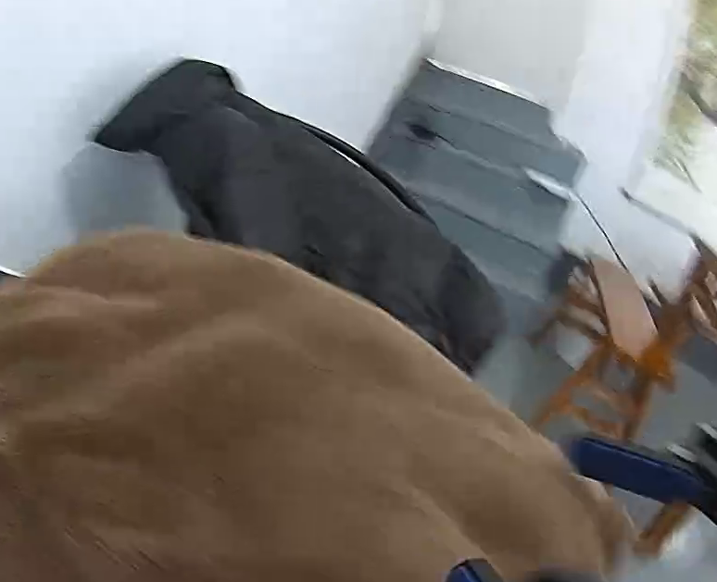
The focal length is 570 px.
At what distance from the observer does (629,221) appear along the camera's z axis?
9.120 feet

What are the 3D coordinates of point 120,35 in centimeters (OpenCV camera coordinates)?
(-41.7, -51.4, 95.7)

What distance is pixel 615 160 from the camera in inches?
108.64

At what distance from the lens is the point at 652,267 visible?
109.01 inches

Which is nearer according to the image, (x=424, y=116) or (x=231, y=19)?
(x=231, y=19)

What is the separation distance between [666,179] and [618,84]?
0.537 metres

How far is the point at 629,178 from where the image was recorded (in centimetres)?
275.1

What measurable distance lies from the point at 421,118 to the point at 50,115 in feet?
7.188

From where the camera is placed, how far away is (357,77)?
2.108 m

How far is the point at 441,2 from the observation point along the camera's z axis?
2814 mm

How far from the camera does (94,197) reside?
1.074 m

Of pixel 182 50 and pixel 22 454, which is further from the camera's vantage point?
pixel 182 50

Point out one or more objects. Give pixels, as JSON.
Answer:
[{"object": "brown garment", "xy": [229, 511]}]

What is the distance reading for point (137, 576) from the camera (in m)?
0.127

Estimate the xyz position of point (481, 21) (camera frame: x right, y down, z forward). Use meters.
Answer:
(0.745, -1.491, 2.871)

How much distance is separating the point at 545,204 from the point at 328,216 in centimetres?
203.5

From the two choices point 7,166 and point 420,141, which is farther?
point 420,141

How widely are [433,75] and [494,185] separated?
65.8 cm
